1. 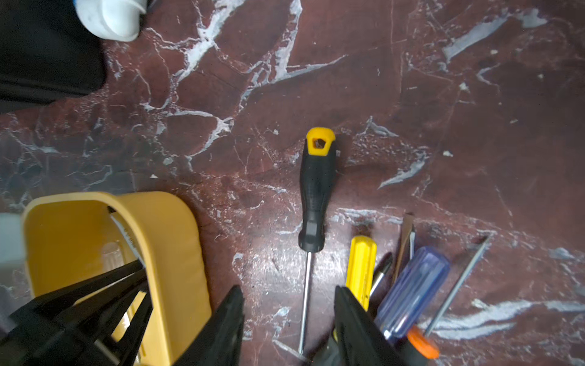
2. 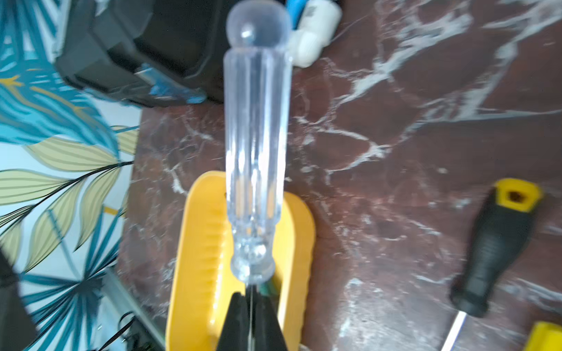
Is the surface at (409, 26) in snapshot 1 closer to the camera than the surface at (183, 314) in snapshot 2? Yes.
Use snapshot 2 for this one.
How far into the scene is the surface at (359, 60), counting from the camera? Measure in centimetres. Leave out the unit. 24.8
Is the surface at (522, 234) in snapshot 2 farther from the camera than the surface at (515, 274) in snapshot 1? Yes.
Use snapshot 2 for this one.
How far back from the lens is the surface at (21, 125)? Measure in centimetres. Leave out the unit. 42.6
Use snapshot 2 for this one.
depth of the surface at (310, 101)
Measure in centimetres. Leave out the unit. 27.6
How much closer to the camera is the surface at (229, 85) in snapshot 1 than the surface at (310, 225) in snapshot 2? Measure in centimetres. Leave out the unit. 5.0
